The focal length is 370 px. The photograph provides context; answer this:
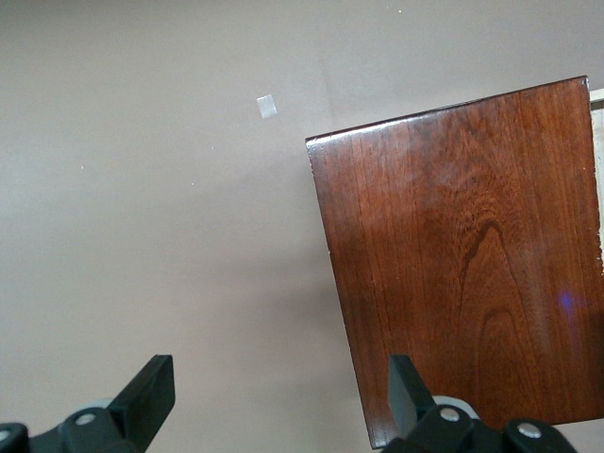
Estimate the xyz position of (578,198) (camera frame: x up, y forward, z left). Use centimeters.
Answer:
(3.0, 33.9, -25.5)

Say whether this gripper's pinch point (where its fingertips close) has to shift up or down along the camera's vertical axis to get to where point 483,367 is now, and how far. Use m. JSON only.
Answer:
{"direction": "down", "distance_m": 0.080}

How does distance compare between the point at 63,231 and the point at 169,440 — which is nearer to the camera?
the point at 63,231

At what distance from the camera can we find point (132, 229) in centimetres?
59.7

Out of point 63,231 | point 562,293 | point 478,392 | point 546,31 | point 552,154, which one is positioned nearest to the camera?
point 552,154

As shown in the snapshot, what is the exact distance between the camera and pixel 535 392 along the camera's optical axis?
1.239 feet

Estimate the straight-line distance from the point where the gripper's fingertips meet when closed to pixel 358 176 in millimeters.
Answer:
226

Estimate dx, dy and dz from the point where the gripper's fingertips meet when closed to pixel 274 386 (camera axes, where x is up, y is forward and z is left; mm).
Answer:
(-206, 463, 43)

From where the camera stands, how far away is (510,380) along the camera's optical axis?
14.86 inches

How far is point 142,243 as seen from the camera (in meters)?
0.600

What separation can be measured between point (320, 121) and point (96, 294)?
1.556ft

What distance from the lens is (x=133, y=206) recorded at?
590mm

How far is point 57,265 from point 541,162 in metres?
0.711

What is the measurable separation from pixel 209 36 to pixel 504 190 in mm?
454

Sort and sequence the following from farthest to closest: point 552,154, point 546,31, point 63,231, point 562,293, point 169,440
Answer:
1. point 169,440
2. point 63,231
3. point 546,31
4. point 562,293
5. point 552,154

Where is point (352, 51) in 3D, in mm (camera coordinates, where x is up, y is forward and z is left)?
(259, 526, -69)

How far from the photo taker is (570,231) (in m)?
0.345

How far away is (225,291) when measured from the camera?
604mm

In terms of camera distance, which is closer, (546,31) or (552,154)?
(552,154)

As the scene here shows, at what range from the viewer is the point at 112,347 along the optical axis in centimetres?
63.7

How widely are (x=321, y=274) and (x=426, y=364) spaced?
0.241 metres

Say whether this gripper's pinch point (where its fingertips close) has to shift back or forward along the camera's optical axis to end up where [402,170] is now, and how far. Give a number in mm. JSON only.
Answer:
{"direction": "forward", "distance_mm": 181}

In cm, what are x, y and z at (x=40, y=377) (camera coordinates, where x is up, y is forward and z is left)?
(-26.7, 65.8, 48.0)

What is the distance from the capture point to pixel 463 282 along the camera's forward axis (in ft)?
1.185

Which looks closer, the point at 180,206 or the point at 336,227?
the point at 336,227

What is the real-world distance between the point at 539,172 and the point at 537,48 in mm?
284

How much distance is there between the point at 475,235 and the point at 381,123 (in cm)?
14.1
